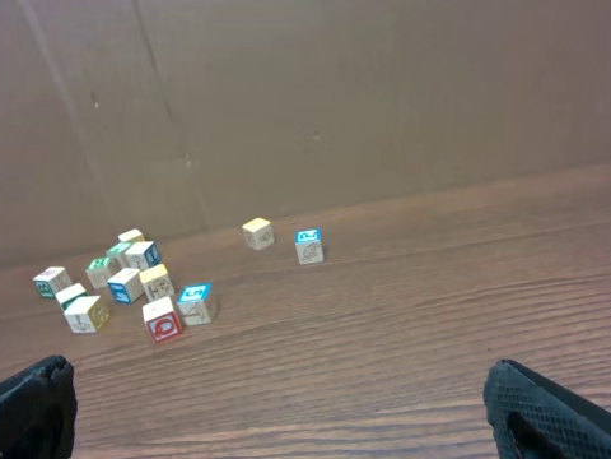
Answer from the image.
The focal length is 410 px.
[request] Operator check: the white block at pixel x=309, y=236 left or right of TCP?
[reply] right
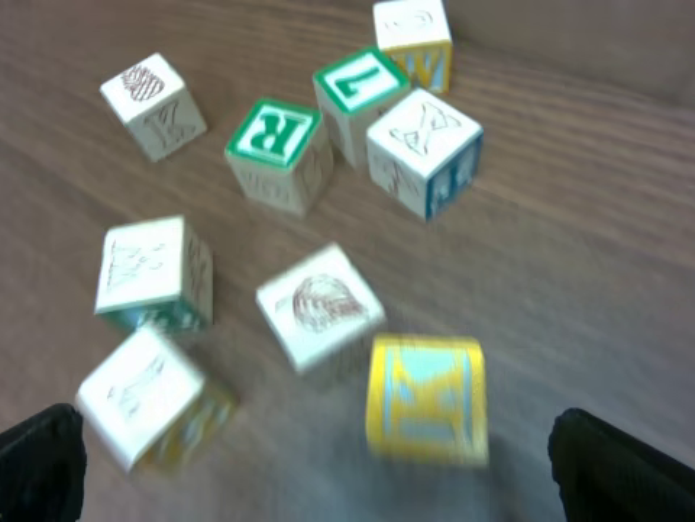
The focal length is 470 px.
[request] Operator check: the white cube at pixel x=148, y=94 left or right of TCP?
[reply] left
